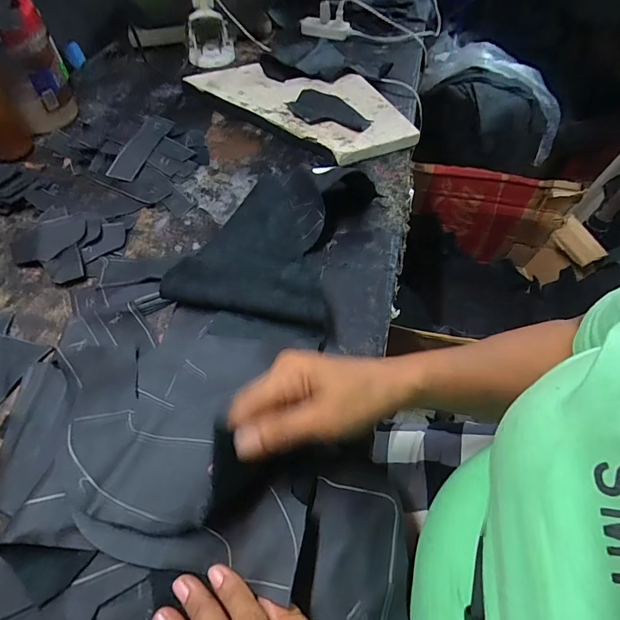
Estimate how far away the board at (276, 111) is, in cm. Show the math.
Endpoints: (182, 78), (418, 140)
Real size ≈ 38.8 cm
Apparent size = √((418 − 182)² + (140 − 78)²) = 244 px
Focal length ≈ 380 px
Depth = focal length × real size ÷ apparent size = 380 × 38.8 ÷ 244 = 60.4 cm
